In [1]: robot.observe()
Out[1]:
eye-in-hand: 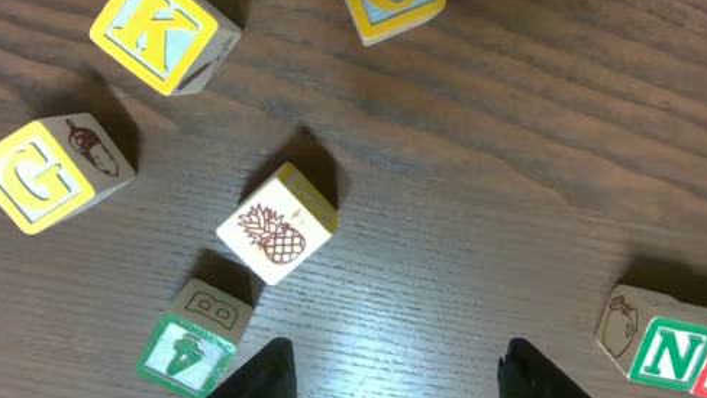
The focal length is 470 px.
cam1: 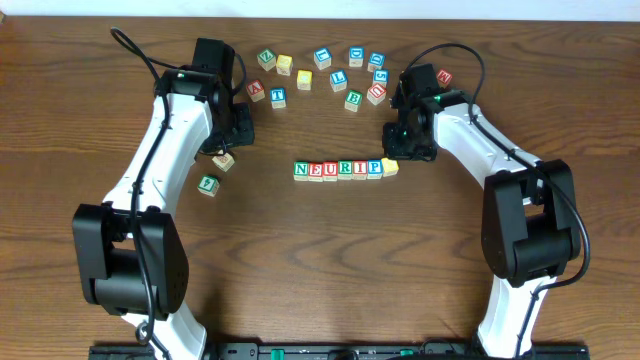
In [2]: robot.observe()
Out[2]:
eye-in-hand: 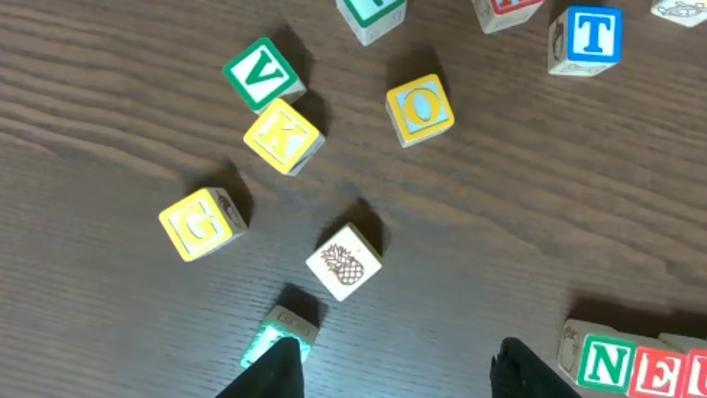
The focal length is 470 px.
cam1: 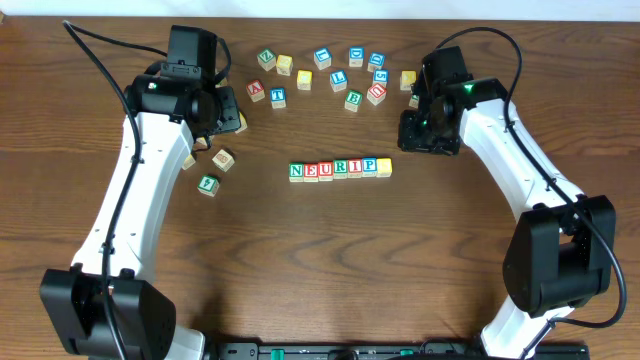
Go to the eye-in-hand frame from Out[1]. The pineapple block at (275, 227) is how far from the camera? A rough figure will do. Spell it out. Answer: seventeen centimetres
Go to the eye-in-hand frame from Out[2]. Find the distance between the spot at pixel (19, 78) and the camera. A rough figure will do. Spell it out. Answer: twenty-nine centimetres
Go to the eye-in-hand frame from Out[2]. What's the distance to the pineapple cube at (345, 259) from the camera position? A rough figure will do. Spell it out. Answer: twenty-five centimetres
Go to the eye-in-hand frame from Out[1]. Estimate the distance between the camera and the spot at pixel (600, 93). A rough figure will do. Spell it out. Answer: eighteen centimetres
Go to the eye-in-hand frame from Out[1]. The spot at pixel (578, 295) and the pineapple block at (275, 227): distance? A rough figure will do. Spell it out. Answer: fourteen centimetres
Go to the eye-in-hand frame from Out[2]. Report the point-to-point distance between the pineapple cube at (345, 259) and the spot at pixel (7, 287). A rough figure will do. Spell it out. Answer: twenty-one centimetres
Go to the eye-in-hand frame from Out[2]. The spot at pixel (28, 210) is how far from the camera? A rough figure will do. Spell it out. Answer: twenty-nine centimetres
